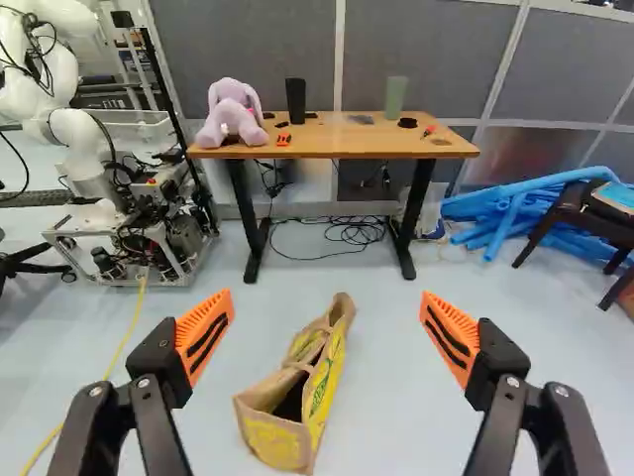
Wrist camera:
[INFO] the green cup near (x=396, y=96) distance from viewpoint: 113.6 cm
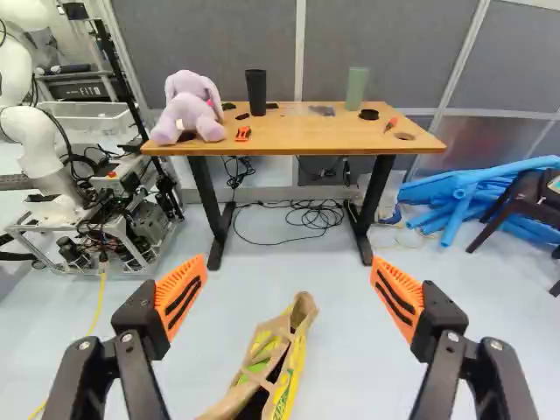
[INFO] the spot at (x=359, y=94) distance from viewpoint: 101.1 cm
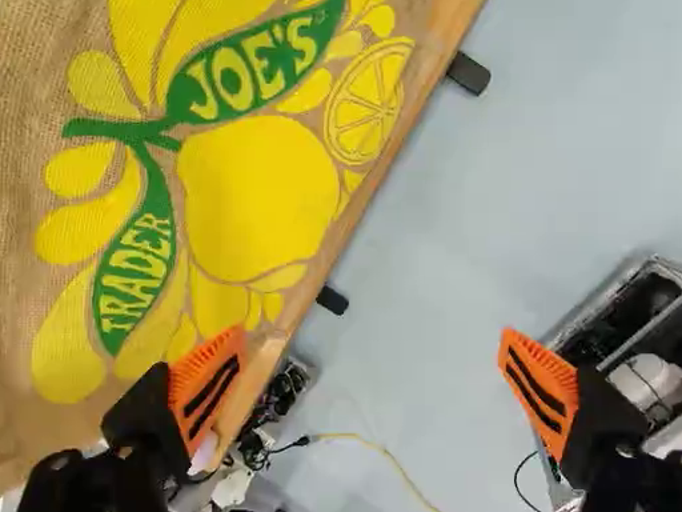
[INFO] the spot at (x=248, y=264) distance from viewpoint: 34.6 cm
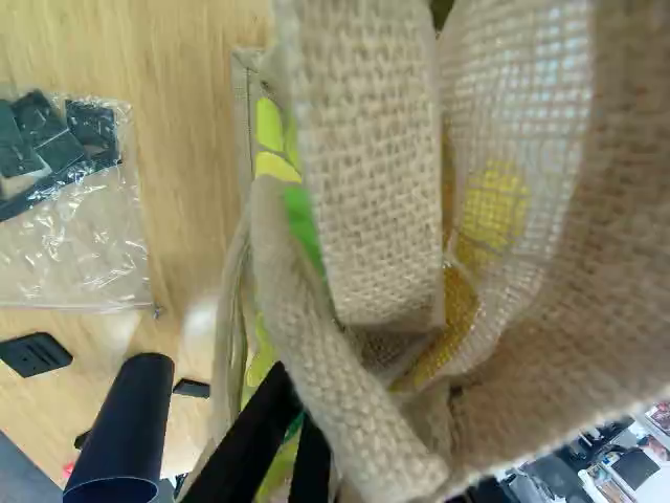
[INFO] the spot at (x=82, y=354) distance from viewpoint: 32.5 cm
